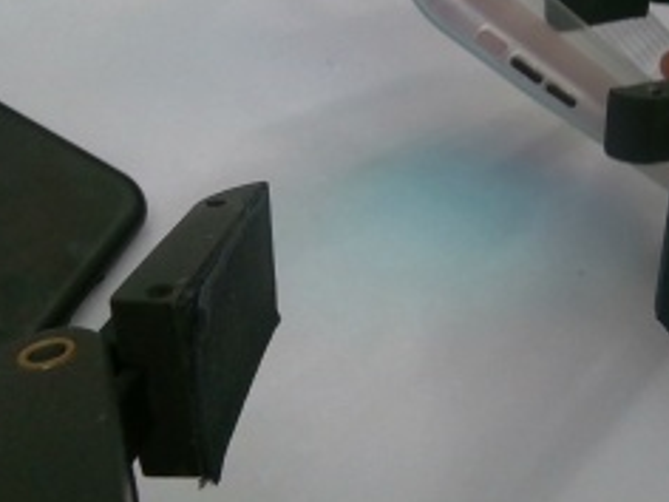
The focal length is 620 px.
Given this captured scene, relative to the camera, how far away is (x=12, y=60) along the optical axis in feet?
0.670

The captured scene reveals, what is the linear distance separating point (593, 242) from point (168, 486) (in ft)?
0.663

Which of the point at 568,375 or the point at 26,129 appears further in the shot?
the point at 568,375

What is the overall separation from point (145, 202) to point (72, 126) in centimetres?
3.6

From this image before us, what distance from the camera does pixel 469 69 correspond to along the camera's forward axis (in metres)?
0.288

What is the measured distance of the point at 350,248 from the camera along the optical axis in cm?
22.2

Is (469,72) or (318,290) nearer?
(318,290)

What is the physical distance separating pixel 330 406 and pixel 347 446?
0.042 ft

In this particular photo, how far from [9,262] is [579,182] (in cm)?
23.4

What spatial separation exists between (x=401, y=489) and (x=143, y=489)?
0.246 ft

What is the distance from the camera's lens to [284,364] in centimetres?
19.6

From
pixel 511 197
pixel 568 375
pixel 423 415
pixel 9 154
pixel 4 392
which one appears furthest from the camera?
pixel 511 197

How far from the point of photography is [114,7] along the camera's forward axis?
0.227 metres

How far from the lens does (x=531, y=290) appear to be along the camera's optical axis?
0.246 meters

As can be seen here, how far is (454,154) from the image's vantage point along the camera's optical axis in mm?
260

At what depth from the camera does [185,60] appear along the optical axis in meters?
0.229

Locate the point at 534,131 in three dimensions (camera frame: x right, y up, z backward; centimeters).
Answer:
(9.7, 5.8, -28.7)

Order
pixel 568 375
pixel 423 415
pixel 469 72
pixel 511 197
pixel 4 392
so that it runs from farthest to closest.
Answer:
pixel 469 72 > pixel 511 197 > pixel 568 375 > pixel 423 415 > pixel 4 392

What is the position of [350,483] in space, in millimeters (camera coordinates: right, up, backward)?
(5, -69, -189)

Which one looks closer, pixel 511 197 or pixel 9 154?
pixel 9 154

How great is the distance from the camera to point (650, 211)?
0.297 meters

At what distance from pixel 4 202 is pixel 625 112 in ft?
0.553

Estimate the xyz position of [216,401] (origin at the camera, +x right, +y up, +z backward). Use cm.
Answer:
(-1.4, -1.8, -7.9)
